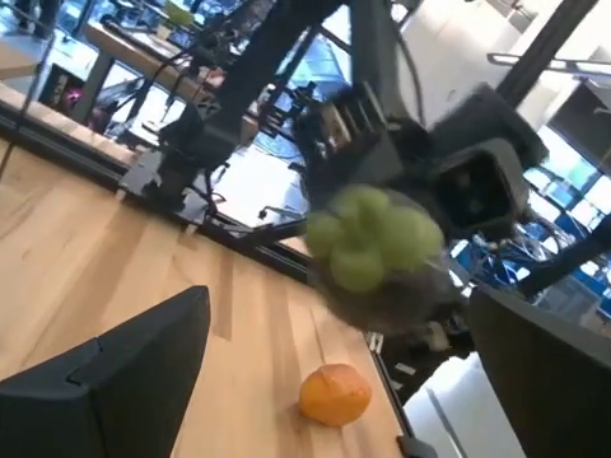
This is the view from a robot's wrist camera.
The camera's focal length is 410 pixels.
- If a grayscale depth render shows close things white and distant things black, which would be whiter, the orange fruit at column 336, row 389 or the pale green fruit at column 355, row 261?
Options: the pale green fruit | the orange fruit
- the pale green fruit
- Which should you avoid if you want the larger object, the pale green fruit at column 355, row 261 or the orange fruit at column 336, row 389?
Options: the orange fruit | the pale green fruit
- the pale green fruit
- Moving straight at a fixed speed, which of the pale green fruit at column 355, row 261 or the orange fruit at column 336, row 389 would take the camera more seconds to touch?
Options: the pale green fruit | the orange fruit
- the orange fruit
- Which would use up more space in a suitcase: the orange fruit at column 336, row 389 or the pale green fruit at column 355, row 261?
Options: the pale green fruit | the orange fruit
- the orange fruit
